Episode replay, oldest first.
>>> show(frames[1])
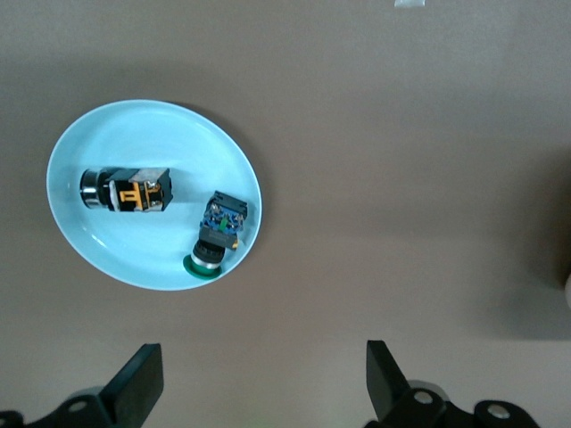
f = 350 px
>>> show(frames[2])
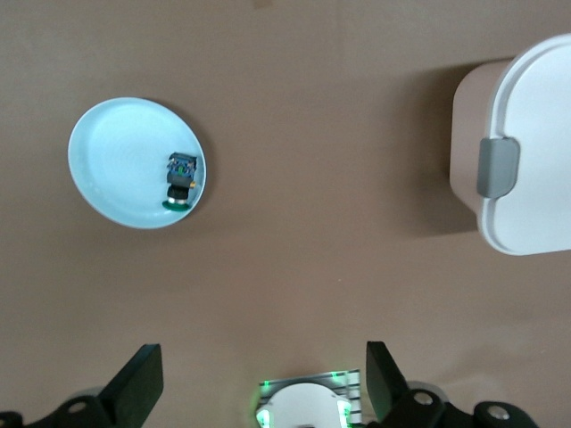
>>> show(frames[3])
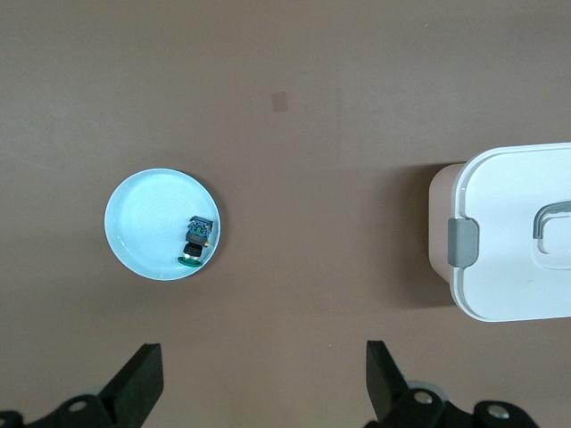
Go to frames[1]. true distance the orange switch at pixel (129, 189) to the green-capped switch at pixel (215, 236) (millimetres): 82
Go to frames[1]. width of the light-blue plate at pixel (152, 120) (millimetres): 186
